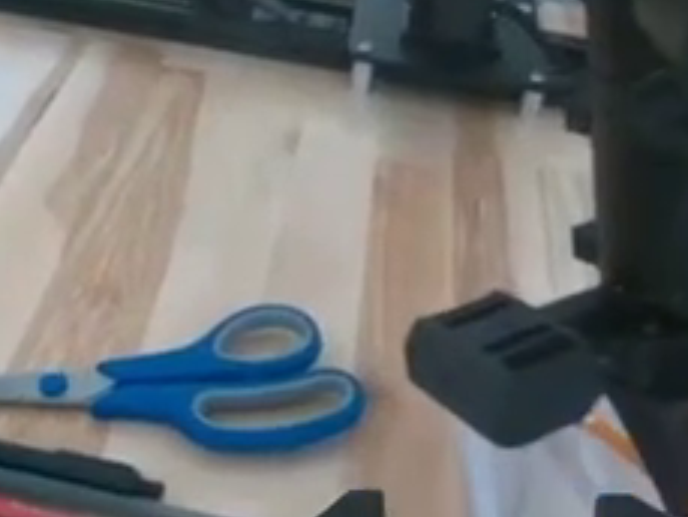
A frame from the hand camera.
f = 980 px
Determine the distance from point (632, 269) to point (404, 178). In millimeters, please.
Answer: 269 mm
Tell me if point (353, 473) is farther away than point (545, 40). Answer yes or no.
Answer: No
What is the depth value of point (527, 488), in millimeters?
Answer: 366 mm
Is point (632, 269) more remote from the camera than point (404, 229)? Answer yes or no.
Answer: No
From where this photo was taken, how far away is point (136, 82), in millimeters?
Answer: 581 mm
